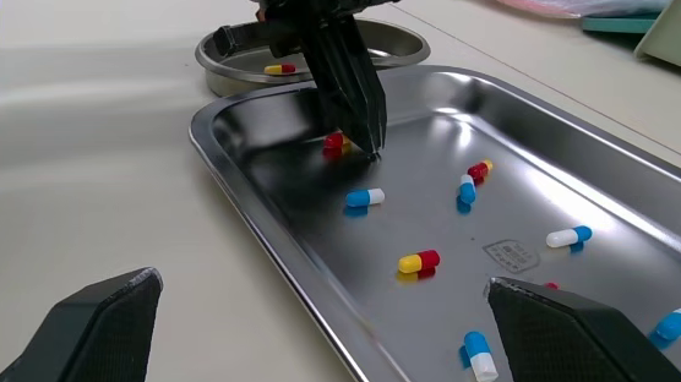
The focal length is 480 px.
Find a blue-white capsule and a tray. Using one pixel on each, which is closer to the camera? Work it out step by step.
Blue-white capsule: at (360, 197), depth: about 24.0 cm
Tray: at (565, 174), depth: about 27.5 cm
Compare the depths: 24.0 < 27.5
Answer: blue-white capsule
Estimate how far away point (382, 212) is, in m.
0.24
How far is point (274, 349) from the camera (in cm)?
18.3
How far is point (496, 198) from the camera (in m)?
0.26
